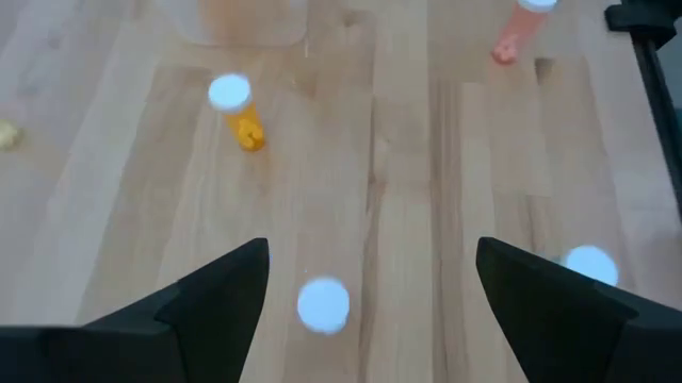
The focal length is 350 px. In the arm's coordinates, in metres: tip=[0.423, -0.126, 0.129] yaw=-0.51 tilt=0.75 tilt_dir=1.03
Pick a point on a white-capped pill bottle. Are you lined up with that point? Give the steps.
White-capped pill bottle: at (321, 304)
Where the gripper would land, going straight down: (353, 299)
Gap right in the picture ≈ -0.019 m
Gap up in the picture ≈ -0.009 m
Picture right, in the arm's axes = (cos(yaw), sin(yaw)) = (cos(-0.51), sin(-0.51)) = (0.873, -0.488)
Picture up, in the arm's axes = (-sin(yaw), cos(yaw)) = (0.488, 0.873)
Move = gap right * picture right + gap up * picture up = -0.019 * (0.873, -0.488) + (-0.009) * (0.488, 0.873) = (-0.021, 0.001) m
Target = tip + move = (0.423, -0.126) + (-0.021, 0.001) = (0.402, -0.125) m
Distance to move = sqrt((-0.021)^2 + 0.001^2) = 0.021 m
Lined up (within 0.02 m)? 0.021 >= 0.02, so no
